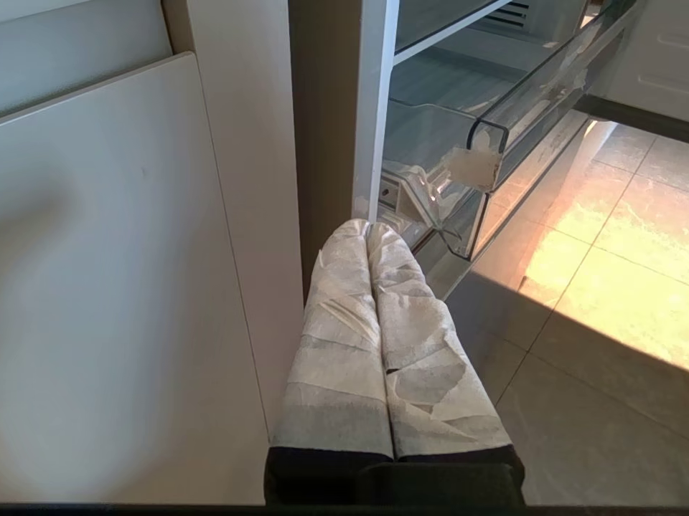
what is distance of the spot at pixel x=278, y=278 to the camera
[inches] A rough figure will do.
It's roughly 13 in from the lens.
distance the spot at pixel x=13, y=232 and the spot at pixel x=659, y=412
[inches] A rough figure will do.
54 in or so.
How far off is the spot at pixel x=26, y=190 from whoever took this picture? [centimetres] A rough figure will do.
The depth is 16 cm.
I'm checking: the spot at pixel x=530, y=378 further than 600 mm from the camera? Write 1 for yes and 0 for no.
1
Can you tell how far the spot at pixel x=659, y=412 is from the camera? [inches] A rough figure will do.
About 45 in.
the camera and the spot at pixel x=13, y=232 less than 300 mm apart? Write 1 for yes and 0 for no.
1
